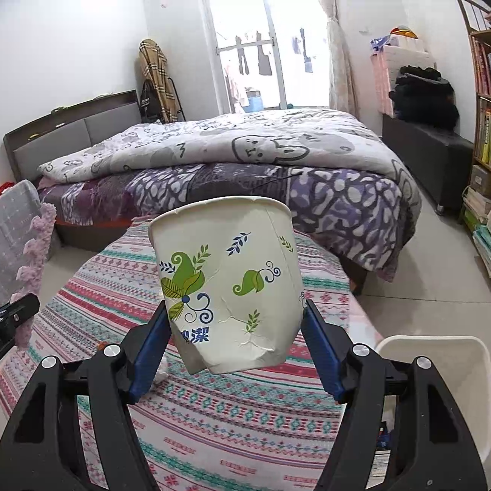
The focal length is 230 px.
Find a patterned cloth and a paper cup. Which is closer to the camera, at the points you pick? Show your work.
Patterned cloth: at (261, 428), depth ≈ 19.7 cm
Paper cup: at (226, 254), depth ≈ 10.2 cm
Comparison: 10.2 < 19.7
Answer: paper cup
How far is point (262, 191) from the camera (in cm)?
52.6
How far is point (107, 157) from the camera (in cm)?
86.4
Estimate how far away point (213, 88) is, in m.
2.175
